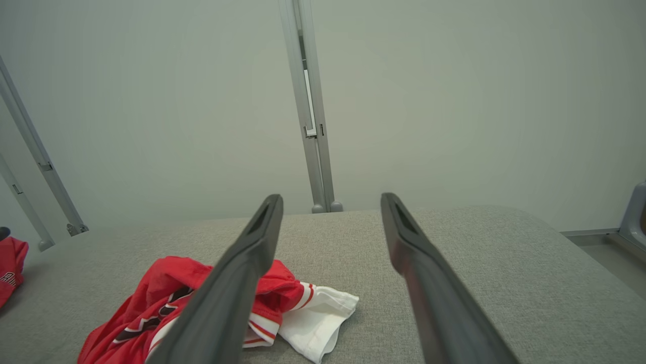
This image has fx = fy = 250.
Report the depth value at pixel (308, 33). I need it in cm. Roughly is fine.
59 cm
Depth estimate for pixel (578, 99), please. I need it in cm. Roughly is fine.
60 cm
I want to know how far pixel (519, 49) is from the camera. I need it in cm. Roughly is fine.
56 cm
Ranking pixel (330, 230) and pixel (149, 200) by distance from the camera, which comes out farther?
Pixel (149, 200)
Need depth of pixel (153, 213) from the camera. I need it in cm. Roughly is fine.
82 cm
